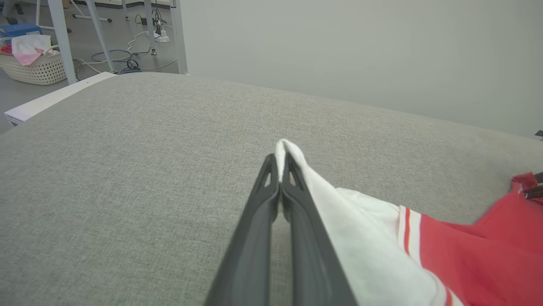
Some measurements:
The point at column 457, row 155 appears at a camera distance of 27.7 cm.
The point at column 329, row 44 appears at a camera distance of 53.7 cm.
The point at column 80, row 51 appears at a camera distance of 132.7 cm.
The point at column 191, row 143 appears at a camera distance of 23.2 cm.
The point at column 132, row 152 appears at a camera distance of 21.5 cm.
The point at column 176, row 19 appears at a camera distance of 56.2 cm.
